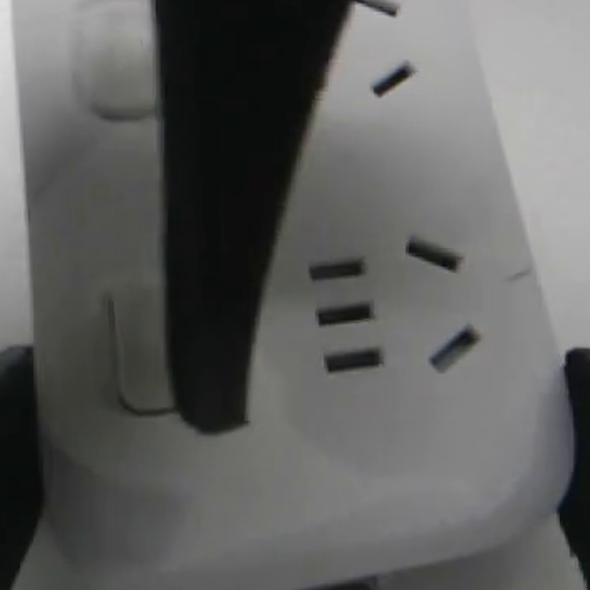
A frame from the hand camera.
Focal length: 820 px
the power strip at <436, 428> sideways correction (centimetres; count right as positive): 1.6
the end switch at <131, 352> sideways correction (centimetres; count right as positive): -2.2
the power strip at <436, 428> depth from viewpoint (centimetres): 10.3
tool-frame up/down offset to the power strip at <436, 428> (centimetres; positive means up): 1.2
